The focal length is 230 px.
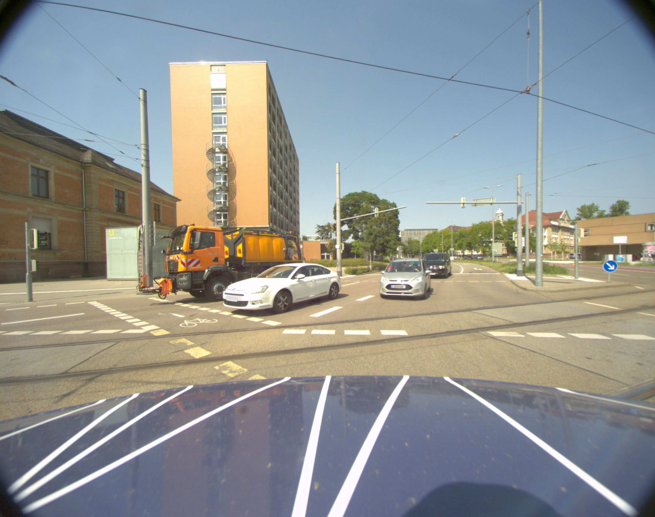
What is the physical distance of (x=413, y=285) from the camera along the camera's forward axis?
8.62 m

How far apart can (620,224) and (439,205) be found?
44.1 m

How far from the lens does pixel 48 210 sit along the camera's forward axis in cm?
1924

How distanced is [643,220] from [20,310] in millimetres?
68001

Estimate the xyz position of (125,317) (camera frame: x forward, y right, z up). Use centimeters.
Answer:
(751, -662, -184)

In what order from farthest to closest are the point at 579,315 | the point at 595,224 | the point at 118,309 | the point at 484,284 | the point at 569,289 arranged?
the point at 595,224
the point at 484,284
the point at 569,289
the point at 118,309
the point at 579,315

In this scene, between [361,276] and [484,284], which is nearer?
[484,284]

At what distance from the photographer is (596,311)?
22.8 ft

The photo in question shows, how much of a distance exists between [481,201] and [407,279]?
1303 centimetres

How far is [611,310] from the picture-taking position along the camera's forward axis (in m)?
6.98

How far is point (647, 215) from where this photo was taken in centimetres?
3586

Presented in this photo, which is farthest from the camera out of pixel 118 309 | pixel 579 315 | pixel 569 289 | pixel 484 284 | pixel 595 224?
pixel 595 224

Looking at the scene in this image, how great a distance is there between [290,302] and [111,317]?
6044 millimetres

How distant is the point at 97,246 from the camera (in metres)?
22.4

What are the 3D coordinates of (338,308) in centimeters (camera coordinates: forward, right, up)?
(828, 37, -172)

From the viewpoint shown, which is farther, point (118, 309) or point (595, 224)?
point (595, 224)

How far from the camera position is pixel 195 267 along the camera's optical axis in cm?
860

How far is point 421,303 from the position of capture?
9.02 meters

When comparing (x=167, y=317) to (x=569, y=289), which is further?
(x=569, y=289)

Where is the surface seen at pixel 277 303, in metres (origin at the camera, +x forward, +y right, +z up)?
(6.38, -1.42, -1.17)

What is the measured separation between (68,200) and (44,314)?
19.7 m

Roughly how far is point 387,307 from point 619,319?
239 inches

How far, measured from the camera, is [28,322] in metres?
7.02
